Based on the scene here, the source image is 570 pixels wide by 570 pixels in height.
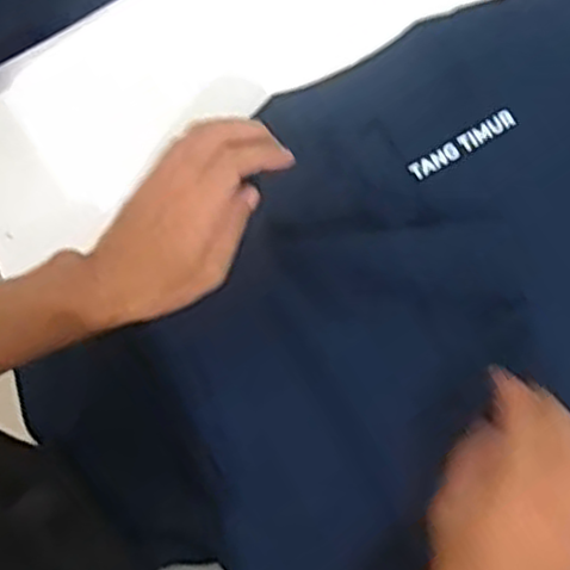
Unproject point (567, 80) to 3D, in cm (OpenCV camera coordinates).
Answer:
(21.1, -15.1, 59.5)

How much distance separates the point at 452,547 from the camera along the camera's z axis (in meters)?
0.481

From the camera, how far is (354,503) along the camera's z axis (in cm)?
55.7

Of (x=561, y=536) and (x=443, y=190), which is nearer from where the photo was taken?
(x=561, y=536)

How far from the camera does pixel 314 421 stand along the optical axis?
0.569 metres

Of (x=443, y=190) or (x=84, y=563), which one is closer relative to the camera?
(x=84, y=563)

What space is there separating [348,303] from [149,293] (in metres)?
0.133

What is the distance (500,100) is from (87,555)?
0.398m

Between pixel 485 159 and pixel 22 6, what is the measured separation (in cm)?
38.2

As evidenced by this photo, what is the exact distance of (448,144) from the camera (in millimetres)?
606

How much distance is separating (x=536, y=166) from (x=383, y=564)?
0.291 metres

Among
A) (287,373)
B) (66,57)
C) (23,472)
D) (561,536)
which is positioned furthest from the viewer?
(66,57)

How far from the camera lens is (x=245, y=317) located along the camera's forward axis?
58.6 cm

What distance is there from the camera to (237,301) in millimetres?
589

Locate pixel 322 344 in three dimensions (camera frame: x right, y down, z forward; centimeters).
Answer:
(2.6, 3.8, 57.7)

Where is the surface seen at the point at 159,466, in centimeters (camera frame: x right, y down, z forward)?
(-7.7, 11.1, 56.5)

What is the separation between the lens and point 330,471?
562mm

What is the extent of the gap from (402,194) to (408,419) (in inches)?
6.11

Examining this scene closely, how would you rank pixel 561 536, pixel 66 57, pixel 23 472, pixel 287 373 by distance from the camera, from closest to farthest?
pixel 561 536, pixel 23 472, pixel 287 373, pixel 66 57

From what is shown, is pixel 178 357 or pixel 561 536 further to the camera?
pixel 178 357

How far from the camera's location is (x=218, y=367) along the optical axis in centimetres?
57.9

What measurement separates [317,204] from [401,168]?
6.7cm

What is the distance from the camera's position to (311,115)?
615 mm
